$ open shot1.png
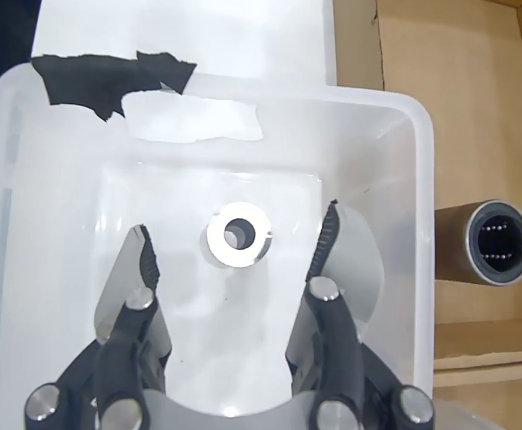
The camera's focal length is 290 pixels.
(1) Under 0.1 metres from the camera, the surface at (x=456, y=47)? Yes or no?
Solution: No.
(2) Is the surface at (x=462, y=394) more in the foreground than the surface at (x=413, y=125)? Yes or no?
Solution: No.
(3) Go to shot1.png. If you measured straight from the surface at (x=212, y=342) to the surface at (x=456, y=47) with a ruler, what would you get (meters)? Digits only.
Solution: 0.33
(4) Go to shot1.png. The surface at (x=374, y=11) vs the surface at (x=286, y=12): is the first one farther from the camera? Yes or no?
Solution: No.
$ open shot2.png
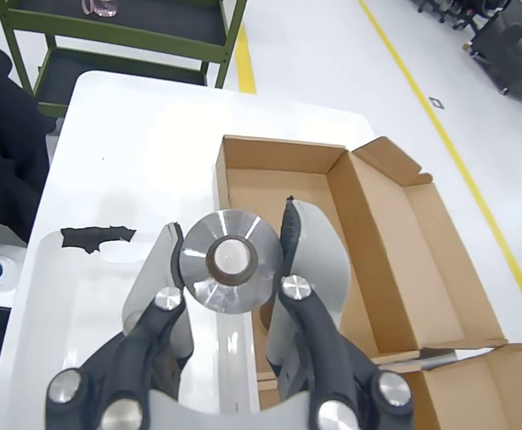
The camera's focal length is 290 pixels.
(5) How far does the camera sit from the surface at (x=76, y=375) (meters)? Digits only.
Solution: 0.07
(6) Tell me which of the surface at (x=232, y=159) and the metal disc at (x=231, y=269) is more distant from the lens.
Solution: surface at (x=232, y=159)
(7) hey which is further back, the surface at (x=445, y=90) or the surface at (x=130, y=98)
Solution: surface at (x=445, y=90)
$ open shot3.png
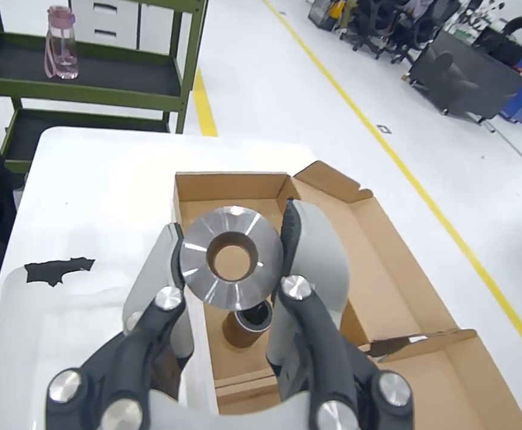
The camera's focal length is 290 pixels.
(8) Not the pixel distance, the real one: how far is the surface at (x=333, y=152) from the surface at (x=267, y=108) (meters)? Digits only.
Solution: 0.55
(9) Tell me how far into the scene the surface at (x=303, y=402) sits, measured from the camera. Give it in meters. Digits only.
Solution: 0.06
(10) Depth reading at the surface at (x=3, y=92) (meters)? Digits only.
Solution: 0.77
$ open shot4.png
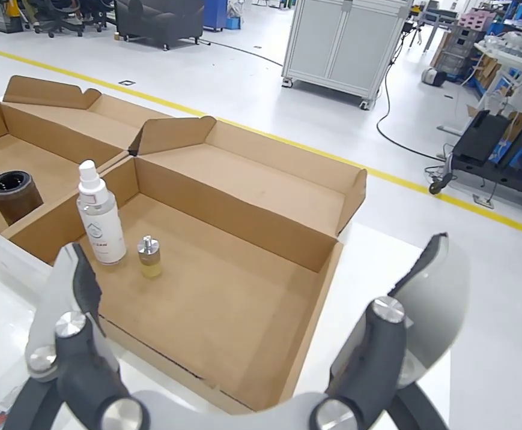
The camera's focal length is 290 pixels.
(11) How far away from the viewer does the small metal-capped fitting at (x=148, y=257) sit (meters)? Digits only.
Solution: 0.33
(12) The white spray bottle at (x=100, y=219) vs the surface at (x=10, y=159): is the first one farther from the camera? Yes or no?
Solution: No.
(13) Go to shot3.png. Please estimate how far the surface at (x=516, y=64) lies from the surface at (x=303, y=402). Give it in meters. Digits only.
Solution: 3.92
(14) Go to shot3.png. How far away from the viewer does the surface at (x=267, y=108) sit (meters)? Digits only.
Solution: 2.02
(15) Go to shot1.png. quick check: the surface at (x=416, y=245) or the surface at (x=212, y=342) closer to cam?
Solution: surface at (x=416, y=245)
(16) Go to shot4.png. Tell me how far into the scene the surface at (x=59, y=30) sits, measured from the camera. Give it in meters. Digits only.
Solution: 3.32
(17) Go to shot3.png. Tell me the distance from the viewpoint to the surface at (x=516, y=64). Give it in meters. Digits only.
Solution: 2.74
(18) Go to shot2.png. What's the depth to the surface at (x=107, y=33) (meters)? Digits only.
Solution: 0.78
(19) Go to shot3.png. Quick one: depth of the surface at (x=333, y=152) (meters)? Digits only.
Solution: 1.88
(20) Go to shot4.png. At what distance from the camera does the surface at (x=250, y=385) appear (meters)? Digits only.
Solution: 0.28
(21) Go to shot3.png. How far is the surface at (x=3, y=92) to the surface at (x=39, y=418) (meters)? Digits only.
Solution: 0.92
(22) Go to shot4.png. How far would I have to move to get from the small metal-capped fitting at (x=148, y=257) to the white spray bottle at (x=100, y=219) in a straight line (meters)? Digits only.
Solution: 0.07
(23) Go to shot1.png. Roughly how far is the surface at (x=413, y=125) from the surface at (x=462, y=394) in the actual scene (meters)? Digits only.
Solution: 0.23
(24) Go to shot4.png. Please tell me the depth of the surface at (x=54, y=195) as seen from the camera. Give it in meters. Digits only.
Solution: 0.42
